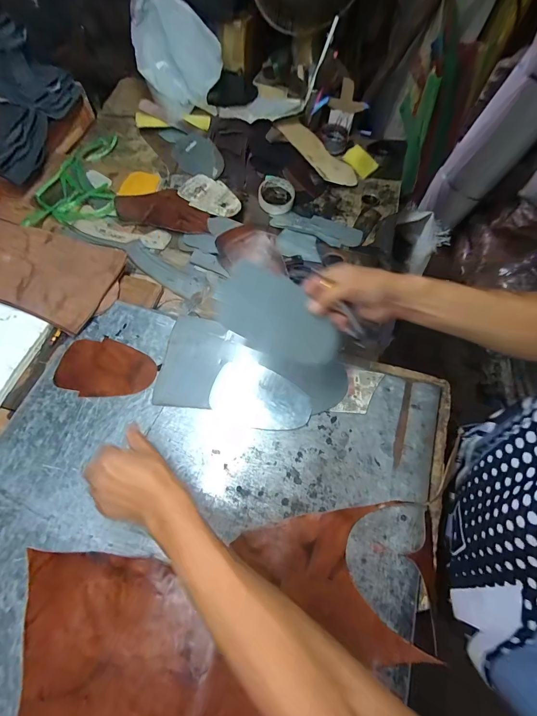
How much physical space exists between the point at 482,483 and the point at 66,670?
0.52 metres

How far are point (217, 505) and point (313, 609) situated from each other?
17.2 cm

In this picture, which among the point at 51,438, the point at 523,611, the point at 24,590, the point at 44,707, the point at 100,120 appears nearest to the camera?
the point at 523,611

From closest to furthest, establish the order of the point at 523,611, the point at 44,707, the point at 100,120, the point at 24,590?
1. the point at 523,611
2. the point at 44,707
3. the point at 24,590
4. the point at 100,120

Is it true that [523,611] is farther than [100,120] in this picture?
No

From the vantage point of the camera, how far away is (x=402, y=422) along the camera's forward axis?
0.48 metres

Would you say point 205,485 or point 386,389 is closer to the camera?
point 205,485

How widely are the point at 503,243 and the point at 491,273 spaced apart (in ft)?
0.59

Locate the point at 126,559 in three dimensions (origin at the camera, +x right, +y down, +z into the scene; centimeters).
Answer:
(-18.5, 26.2, 41.1)

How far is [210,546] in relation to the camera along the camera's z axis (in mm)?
293

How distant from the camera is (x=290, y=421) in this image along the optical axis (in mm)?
489

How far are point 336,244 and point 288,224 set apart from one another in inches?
4.79

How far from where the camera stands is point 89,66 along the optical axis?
0.97 metres

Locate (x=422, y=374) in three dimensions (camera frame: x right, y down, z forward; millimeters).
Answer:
(251, 27, 515)

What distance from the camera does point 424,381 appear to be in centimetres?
50.8

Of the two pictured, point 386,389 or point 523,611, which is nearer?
point 523,611

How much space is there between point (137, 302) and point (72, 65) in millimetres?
895

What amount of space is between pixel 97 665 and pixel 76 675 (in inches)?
0.97

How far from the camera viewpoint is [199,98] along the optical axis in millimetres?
845

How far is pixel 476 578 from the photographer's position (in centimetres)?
33.9

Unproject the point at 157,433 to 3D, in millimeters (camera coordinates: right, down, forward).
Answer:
(-172, 116, 486)

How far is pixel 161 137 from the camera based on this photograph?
86.0 cm

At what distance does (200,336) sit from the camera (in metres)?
0.56
